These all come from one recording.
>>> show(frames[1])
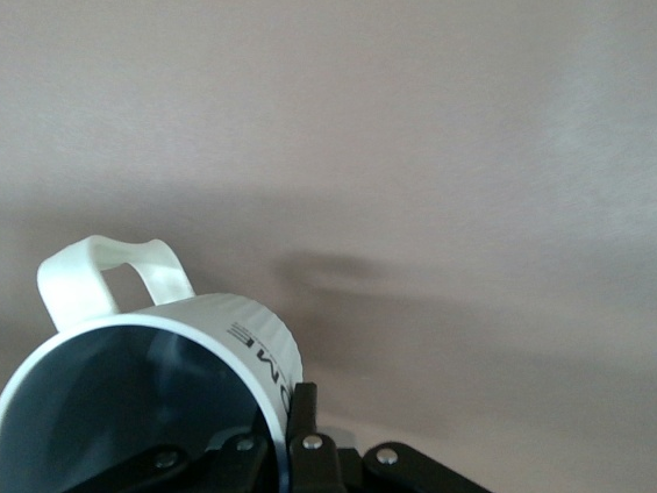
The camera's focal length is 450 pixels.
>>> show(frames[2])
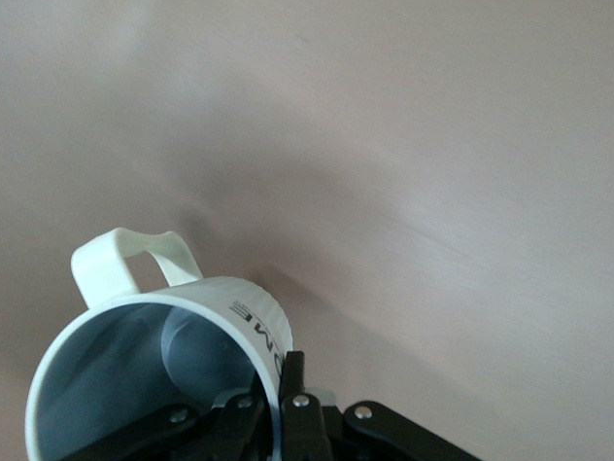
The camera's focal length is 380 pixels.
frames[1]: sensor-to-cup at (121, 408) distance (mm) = 182
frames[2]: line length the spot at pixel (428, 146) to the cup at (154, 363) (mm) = 206
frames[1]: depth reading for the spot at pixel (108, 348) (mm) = 170
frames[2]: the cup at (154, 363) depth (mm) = 200
